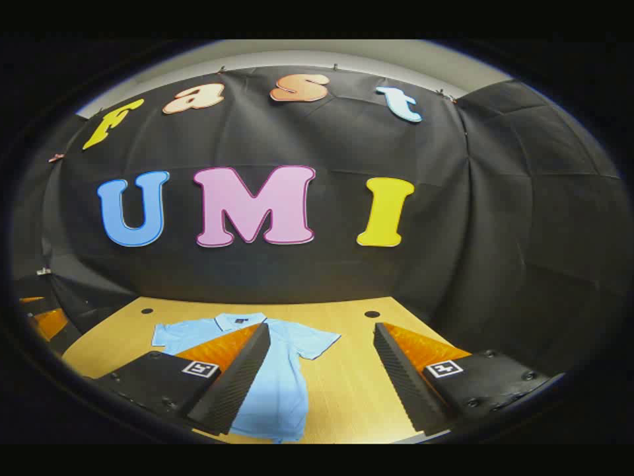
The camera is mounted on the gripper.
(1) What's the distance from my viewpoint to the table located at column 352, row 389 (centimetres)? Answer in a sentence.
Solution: The camera is 36.5 cm from the table located at column 352, row 389.
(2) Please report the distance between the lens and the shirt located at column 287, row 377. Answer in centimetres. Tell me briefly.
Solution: Somewhere near 40.7 cm.
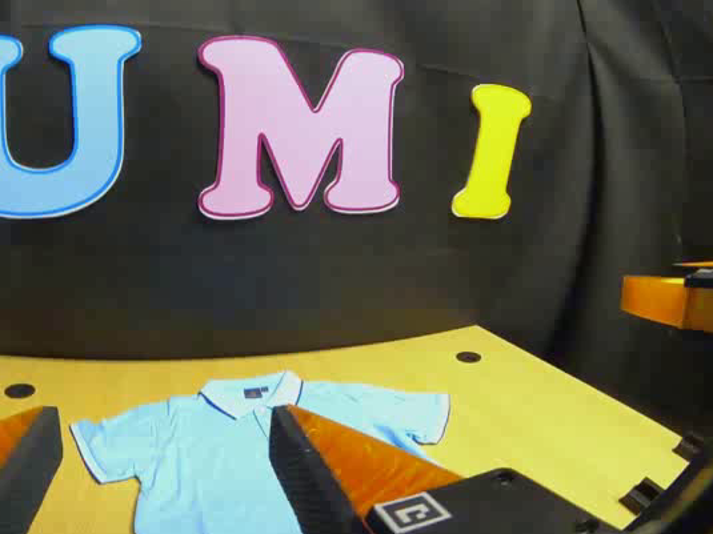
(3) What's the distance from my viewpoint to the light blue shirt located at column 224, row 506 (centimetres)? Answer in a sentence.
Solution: The camera is 41.0 cm from the light blue shirt located at column 224, row 506.
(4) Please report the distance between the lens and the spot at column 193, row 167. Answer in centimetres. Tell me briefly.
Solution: Somewhere near 57.0 cm.
